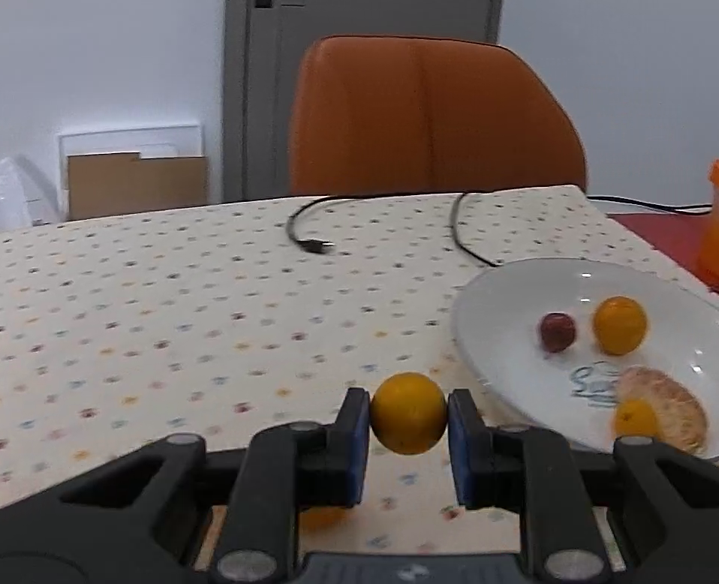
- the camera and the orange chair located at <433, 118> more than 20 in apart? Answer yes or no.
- yes
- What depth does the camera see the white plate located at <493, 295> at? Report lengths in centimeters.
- 35.8 cm
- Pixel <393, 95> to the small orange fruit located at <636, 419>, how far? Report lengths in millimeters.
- 562 mm
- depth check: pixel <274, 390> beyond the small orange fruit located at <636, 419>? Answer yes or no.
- yes
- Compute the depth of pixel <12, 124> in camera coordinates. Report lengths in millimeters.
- 1445 mm
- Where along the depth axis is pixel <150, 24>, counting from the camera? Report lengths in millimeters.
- 1437 mm
